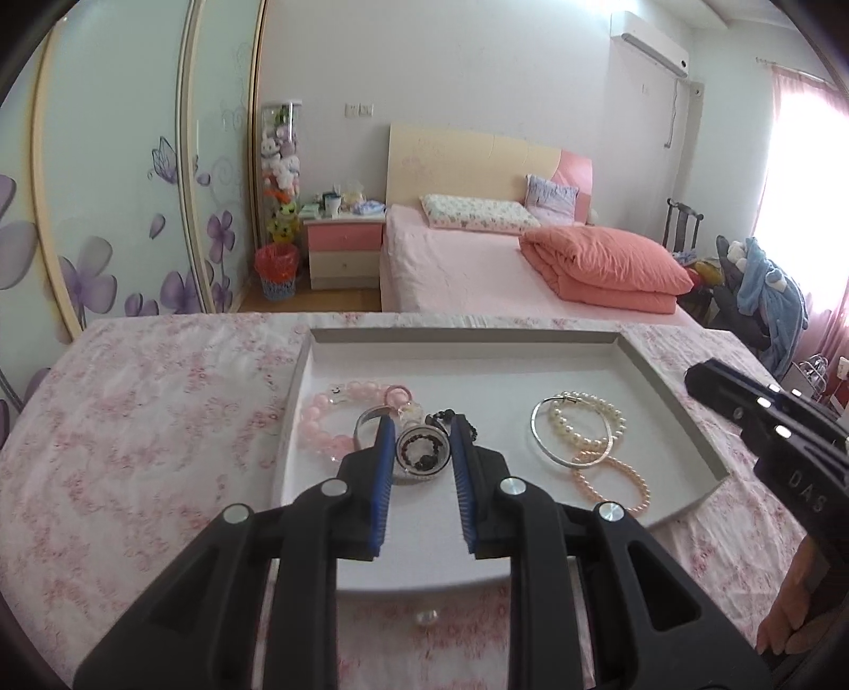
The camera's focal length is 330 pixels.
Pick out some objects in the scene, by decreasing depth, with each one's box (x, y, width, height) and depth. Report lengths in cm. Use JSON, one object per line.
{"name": "floral pillow", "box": [525, 175, 54, 51], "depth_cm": 189.9}
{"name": "white drawer box", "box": [309, 251, 71, 39], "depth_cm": 184.0}
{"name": "pink nightstand", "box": [304, 213, 81, 77], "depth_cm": 178.5}
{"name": "red trash can", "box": [255, 243, 45, 58], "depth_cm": 165.2}
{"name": "floral pillow", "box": [421, 194, 119, 41], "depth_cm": 161.8}
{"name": "pink folded quilt", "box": [521, 244, 156, 70], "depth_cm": 112.9}
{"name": "pink folded quilt", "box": [519, 225, 173, 71], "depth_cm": 104.7}
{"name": "peach pearl bracelet", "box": [298, 381, 115, 80], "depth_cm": 20.7}

